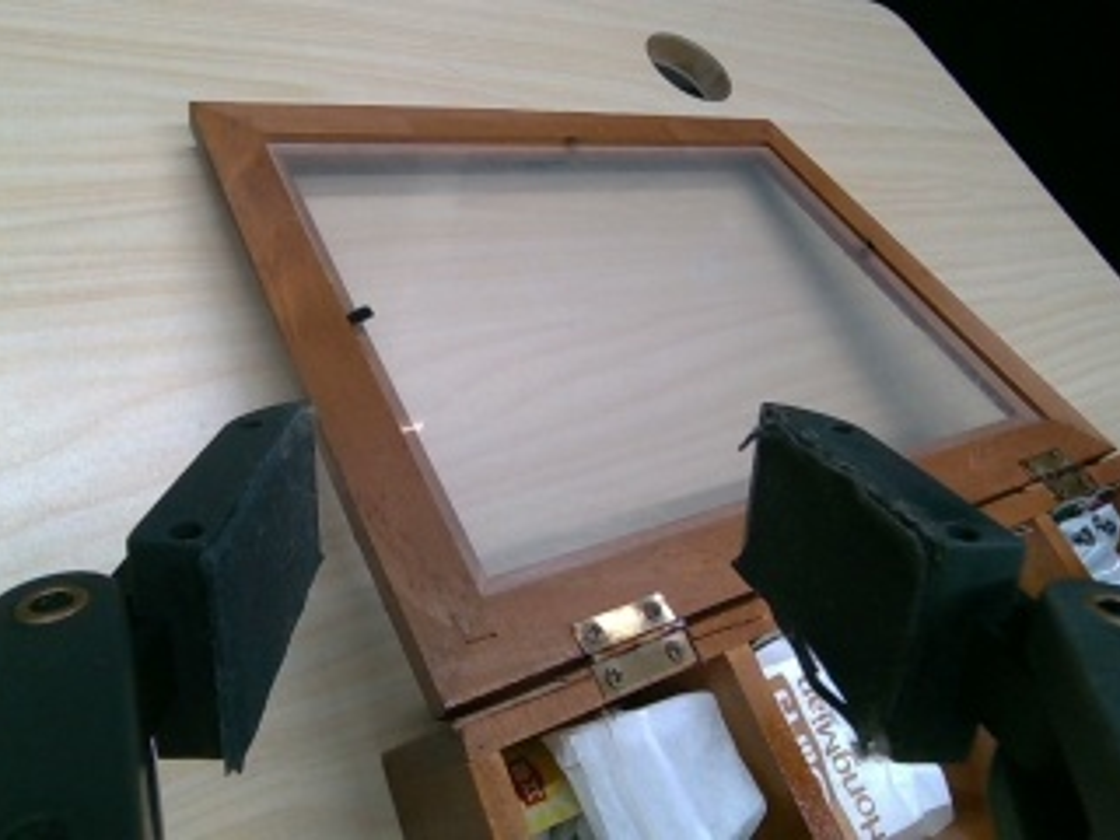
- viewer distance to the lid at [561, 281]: 11 inches
